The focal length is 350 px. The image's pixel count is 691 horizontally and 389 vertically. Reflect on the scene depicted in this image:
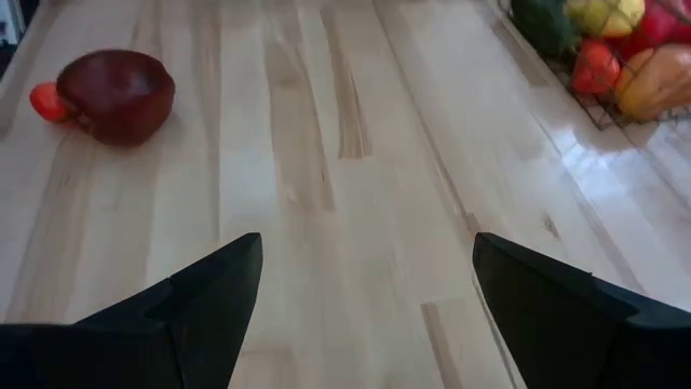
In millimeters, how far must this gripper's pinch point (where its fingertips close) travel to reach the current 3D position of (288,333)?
139

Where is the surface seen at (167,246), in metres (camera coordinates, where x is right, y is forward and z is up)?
(-0.122, 0.243, -0.038)

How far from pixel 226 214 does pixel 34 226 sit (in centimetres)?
12.9

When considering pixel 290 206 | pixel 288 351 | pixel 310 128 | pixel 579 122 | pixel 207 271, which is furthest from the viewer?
pixel 579 122

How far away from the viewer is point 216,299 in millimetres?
75

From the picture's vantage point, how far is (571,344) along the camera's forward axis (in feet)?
0.225

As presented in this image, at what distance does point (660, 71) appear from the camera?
336mm

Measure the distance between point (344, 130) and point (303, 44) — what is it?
5.19 inches

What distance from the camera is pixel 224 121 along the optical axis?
1.022 feet

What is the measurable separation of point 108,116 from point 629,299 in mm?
297

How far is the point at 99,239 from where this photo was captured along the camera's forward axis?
24.1cm

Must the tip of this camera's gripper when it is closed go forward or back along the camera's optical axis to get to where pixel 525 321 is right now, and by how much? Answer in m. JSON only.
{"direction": "back", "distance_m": 0.027}

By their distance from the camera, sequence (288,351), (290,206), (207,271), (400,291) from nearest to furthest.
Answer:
(207,271) → (288,351) → (400,291) → (290,206)

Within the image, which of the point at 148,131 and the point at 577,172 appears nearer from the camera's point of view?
the point at 148,131

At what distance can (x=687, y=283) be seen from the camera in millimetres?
268

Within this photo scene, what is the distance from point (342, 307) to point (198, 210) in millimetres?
128

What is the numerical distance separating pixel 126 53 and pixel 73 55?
0.420 ft

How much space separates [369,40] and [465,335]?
1.056ft

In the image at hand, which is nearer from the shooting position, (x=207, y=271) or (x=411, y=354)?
(x=207, y=271)

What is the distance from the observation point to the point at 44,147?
0.907 feet

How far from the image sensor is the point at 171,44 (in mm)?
363

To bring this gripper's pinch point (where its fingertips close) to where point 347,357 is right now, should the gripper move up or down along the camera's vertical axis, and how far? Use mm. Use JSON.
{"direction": "down", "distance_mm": 83}

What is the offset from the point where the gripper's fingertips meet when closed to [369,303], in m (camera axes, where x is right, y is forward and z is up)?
(0.007, 0.127, -0.056)

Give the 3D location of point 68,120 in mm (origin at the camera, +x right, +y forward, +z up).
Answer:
(-224, 283, 59)

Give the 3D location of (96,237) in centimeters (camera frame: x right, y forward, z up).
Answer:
(-17.1, 24.1, -3.1)

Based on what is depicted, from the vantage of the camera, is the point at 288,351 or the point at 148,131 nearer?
the point at 288,351

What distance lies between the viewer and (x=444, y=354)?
0.729 ft
